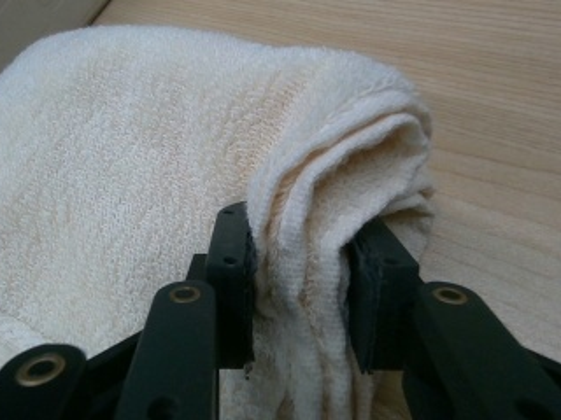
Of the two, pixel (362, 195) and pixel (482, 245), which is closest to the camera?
The closer one is pixel (362, 195).
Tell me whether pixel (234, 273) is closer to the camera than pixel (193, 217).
yep
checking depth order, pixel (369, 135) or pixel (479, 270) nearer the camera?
Pixel (369, 135), it seems.
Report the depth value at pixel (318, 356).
83 mm, roughly.
